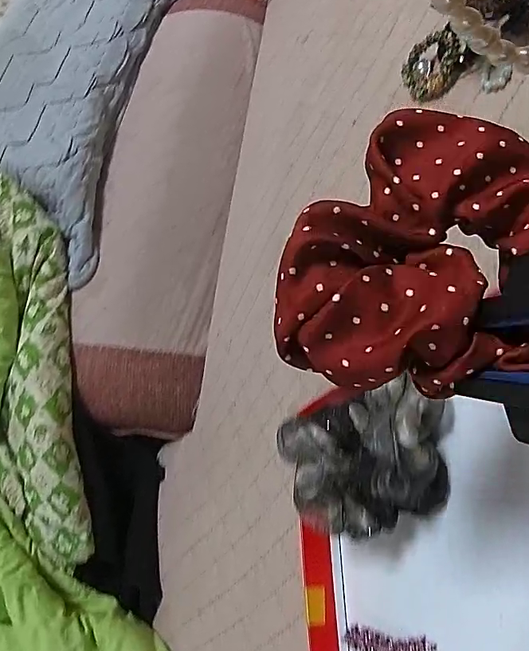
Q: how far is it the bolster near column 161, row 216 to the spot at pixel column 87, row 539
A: 44.5cm
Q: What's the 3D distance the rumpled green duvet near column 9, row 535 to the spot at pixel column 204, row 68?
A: 76.3cm
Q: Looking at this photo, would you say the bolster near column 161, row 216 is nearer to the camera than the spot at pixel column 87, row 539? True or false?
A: false
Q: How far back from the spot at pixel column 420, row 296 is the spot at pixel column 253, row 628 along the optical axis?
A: 27.6cm
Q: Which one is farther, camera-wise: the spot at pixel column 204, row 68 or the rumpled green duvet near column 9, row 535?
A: the spot at pixel column 204, row 68
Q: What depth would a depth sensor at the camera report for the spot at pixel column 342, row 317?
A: 11.2cm
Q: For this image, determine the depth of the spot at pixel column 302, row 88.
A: 55.2cm
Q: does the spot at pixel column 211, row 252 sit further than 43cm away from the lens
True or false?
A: true
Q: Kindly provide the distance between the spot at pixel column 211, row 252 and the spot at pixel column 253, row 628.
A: 48.0cm
